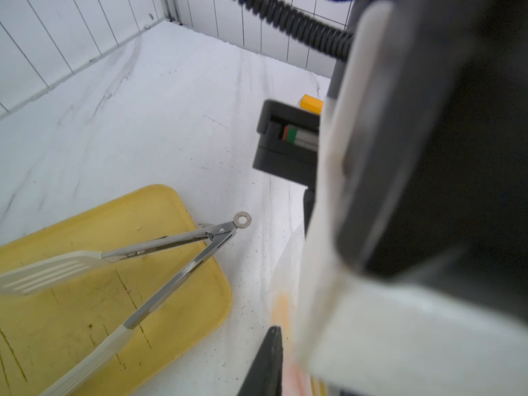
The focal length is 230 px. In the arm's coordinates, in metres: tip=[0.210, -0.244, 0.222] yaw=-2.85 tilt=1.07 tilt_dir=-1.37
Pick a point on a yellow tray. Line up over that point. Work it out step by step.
Yellow tray: pixel (27, 337)
Spot straight below the gripper: (271, 360)
Error right in the image ~ -0.250 m
Error up in the image ~ 0.018 m
Image right, in the arm's axes = (cos(yaw), sin(yaw)) = (cos(-2.85), sin(-2.85)) = (-0.958, -0.287)
Image up, in the arm's axes = (-sin(yaw), cos(yaw)) = (0.287, -0.958)
Move = error right * image right + error up * image up = -0.250 * (-0.958, -0.287) + 0.018 * (0.287, -0.958) = (0.245, 0.055) m
New position = tip + move = (0.210, -0.244) + (0.245, 0.055) = (0.455, -0.189) m
Distance to move = sqrt(0.245**2 + 0.055**2) = 0.251 m
Lined up before moving (within 0.02 m)? 0.251 >= 0.02, so no
